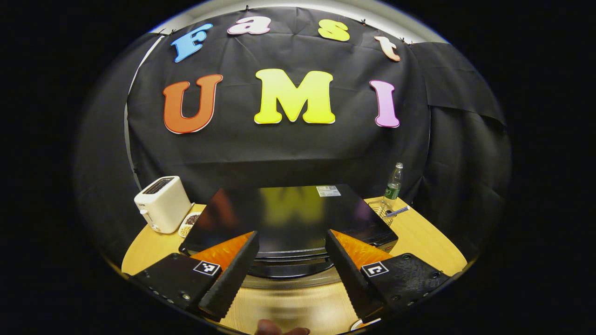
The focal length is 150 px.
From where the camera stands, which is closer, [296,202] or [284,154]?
[296,202]

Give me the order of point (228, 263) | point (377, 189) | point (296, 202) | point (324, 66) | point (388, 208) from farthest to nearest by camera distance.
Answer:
point (377, 189) → point (324, 66) → point (388, 208) → point (296, 202) → point (228, 263)

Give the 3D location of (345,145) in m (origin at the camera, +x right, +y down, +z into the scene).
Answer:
(0.209, -0.128, 0.612)

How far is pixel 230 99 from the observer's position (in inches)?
19.22

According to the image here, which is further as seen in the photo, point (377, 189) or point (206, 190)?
point (377, 189)

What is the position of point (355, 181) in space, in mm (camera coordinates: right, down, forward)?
(276, 53, 668)

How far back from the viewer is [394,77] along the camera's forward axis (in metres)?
0.498

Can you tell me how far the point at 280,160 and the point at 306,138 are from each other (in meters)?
0.145

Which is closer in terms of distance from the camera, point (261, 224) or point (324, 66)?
point (261, 224)

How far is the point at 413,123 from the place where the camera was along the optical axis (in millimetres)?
593

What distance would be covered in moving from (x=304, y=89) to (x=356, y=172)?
483 millimetres

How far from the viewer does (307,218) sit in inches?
8.13

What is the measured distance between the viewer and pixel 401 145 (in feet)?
2.092

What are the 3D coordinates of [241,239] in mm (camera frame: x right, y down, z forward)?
(-51, 72, 119)

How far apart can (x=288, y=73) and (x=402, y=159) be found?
739mm

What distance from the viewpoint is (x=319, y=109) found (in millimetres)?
568

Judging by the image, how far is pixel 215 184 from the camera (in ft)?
1.857

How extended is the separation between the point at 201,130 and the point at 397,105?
0.925m

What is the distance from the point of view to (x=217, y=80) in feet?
1.450

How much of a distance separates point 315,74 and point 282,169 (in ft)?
1.635

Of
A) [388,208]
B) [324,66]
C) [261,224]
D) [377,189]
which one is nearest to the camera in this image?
[261,224]

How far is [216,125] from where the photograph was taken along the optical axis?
50.6 cm

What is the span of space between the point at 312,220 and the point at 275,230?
0.177 ft
